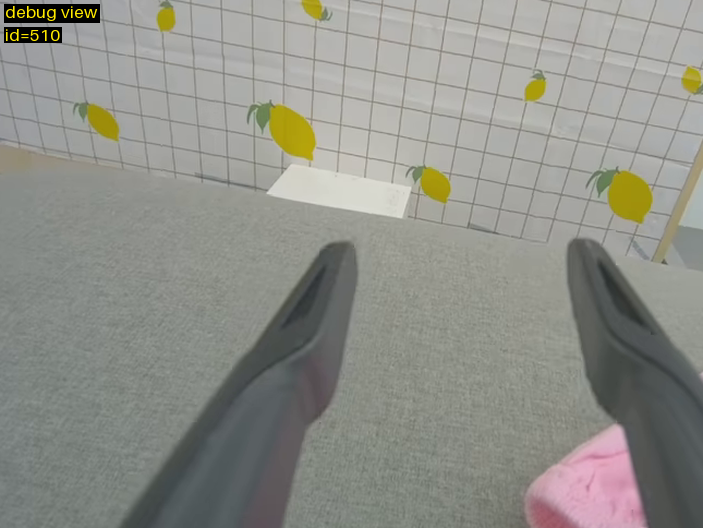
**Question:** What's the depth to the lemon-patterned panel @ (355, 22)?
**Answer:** 78.9 centimeters.

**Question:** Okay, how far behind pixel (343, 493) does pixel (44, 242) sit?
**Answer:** 13.9 centimeters.

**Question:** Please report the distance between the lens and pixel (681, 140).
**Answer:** 76.2 centimeters.

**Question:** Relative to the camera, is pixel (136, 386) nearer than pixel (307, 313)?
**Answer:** No.

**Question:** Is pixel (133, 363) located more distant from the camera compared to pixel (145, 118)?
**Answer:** No.

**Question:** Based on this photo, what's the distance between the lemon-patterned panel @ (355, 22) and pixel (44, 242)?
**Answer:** 58.8 centimeters.

